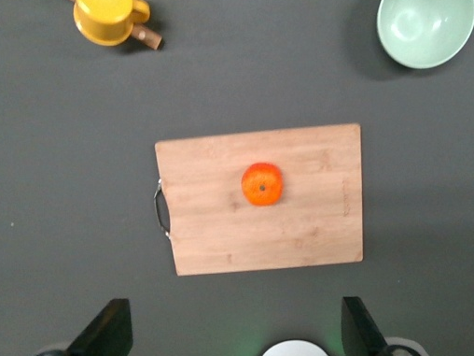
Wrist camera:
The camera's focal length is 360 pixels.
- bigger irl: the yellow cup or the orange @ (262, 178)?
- the yellow cup
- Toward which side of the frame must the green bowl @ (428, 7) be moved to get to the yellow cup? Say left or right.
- left
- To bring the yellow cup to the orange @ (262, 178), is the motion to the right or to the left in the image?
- right
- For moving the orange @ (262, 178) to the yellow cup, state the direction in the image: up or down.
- up
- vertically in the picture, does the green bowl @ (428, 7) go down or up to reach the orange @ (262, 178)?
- down
